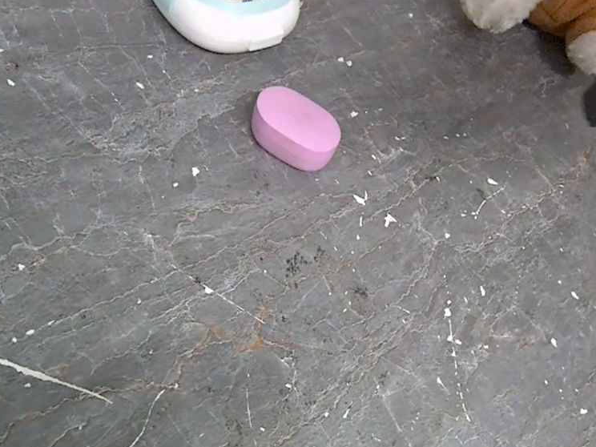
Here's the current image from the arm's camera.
the pink charging case at column 294, row 126 - width:
5.8 centimeters
depth of the pink charging case at column 294, row 126:
34.9 centimeters
